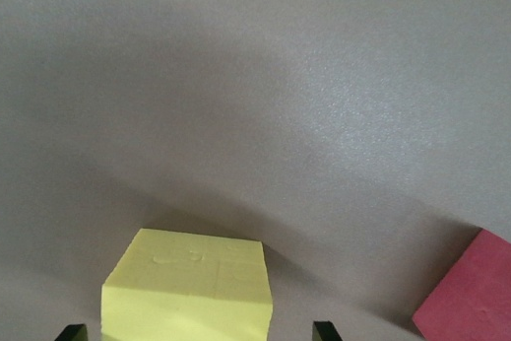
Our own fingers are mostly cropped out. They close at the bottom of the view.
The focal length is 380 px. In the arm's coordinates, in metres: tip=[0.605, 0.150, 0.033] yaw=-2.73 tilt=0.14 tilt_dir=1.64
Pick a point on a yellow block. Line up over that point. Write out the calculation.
Yellow block: pixel (187, 298)
Spot straight below the gripper: (200, 329)
Error right in the image ≈ -0.002 m
Error up in the image ≈ 0.027 m
Image right, in the arm's axes = (cos(yaw), sin(yaw)) = (cos(-2.73), sin(-2.73)) = (-0.916, -0.400)
Image up, in the arm's axes = (-sin(yaw), cos(yaw)) = (0.400, -0.916)
Move = error right · image right + error up · image up = -0.002 · (-0.916, -0.400) + 0.027 · (0.400, -0.916) = (0.013, -0.024) m
New position = tip + move = (0.605, 0.150) + (0.013, -0.024) = (0.618, 0.126) m
Length of the move = √(0.013² + (-0.024)²) = 0.027 m
Lined up already (within 0.02 m)? 0.027 ≥ 0.02, so no
